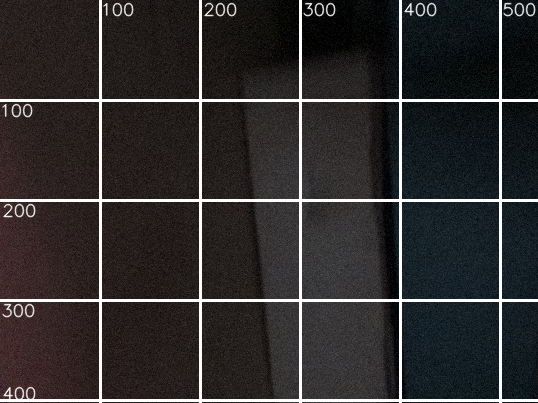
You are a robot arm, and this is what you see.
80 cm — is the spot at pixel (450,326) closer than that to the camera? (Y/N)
Y.
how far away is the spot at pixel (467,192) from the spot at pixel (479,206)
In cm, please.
Best guess: 0.8 cm.
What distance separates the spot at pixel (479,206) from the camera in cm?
Close to 40.4 cm.
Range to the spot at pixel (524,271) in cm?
Its depth is about 40.3 cm.
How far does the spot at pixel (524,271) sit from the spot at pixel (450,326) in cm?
4.3 cm or so.
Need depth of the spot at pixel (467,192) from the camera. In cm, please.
It's 40.4 cm away.
